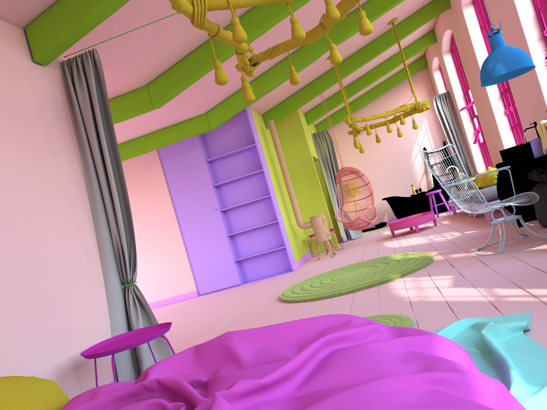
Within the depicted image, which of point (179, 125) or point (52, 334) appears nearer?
point (52, 334)

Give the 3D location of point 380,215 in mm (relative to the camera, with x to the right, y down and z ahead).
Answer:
(2996, 153, 13251)

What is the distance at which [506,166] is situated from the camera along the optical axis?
5211mm

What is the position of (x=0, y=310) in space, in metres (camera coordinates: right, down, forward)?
(-1.60, 0.59, 2.77)

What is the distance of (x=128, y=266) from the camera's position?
3894mm

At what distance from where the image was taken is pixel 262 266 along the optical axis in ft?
28.3

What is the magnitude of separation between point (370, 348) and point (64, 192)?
2827 millimetres

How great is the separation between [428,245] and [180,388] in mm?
5564

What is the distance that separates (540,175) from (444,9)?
15.6 ft

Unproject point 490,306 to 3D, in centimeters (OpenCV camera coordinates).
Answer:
(142, 62, 309)

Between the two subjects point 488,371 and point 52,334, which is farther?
point 52,334

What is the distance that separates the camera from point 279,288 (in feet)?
22.0

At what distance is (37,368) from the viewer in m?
2.91

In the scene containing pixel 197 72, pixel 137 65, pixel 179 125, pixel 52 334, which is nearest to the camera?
pixel 52 334

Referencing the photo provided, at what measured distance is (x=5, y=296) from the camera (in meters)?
2.83

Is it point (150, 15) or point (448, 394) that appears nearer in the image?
point (448, 394)

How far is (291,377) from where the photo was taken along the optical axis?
156 centimetres

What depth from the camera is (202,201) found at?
8.57m

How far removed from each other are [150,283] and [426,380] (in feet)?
26.2

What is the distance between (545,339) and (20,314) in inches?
116

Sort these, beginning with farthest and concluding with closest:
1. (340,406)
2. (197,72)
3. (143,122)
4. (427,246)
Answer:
(143,122) → (427,246) → (197,72) → (340,406)

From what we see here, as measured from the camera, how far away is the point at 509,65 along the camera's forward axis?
184 inches

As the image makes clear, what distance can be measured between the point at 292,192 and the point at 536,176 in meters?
4.48
